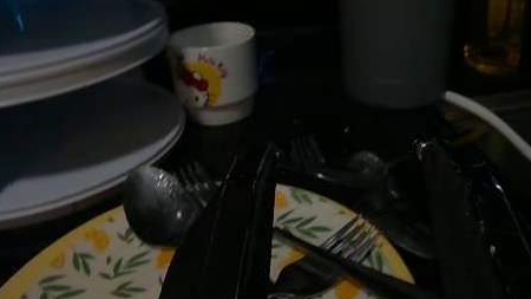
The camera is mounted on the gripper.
How wide is the white cartoon mug where the fingers would close on it (mm)?
73
Which one is deeper in the image, the fork at pixel 303,279 or the white cartoon mug?
white cartoon mug
